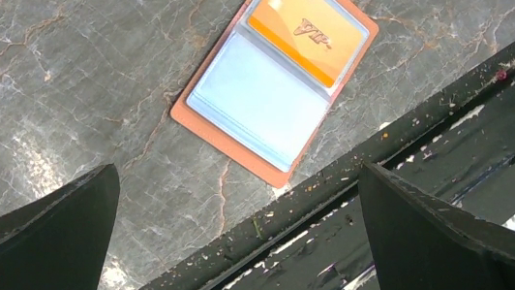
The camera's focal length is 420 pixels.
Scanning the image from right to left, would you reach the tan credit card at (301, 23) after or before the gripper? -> before
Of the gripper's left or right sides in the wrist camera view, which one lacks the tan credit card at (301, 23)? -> left
